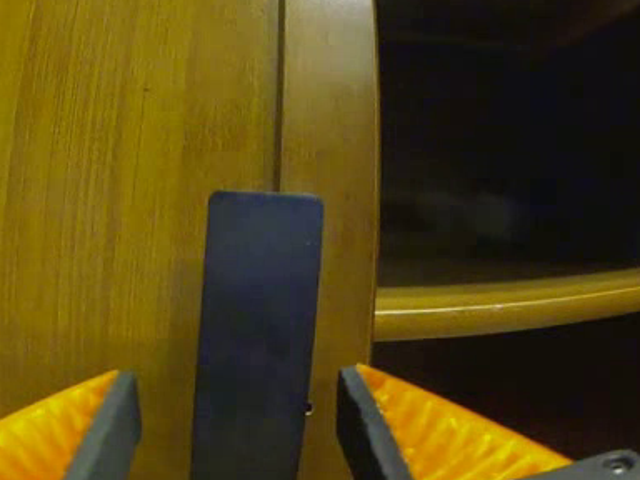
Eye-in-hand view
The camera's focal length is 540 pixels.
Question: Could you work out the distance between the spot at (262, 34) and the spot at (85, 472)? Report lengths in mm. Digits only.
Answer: 151

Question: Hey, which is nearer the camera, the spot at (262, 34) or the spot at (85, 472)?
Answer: spot at (85, 472)

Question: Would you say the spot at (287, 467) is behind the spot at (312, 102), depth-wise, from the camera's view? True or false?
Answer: false

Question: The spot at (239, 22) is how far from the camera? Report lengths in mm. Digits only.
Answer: 158

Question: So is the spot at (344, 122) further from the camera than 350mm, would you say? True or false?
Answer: false

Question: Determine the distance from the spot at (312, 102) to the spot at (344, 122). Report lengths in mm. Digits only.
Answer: 12

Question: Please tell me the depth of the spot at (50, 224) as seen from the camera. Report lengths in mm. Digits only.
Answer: 154

